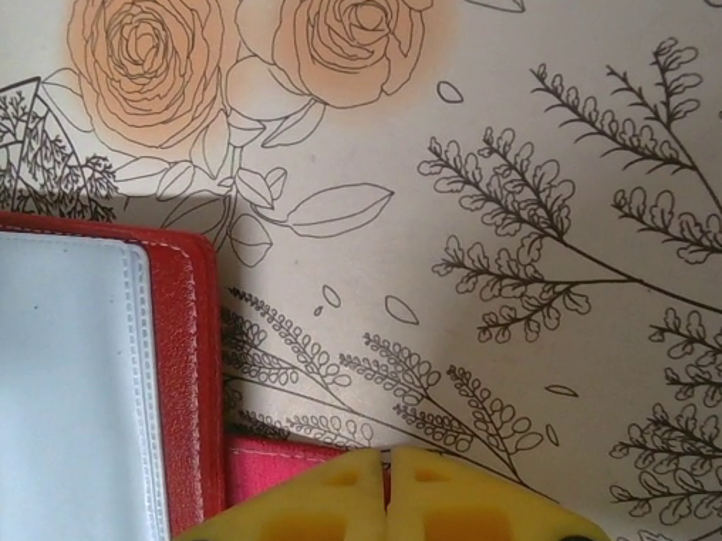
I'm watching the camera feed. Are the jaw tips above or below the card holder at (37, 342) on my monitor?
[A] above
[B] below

B

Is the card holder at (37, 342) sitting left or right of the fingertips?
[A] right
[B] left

B

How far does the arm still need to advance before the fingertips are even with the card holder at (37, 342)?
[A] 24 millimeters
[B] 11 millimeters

A

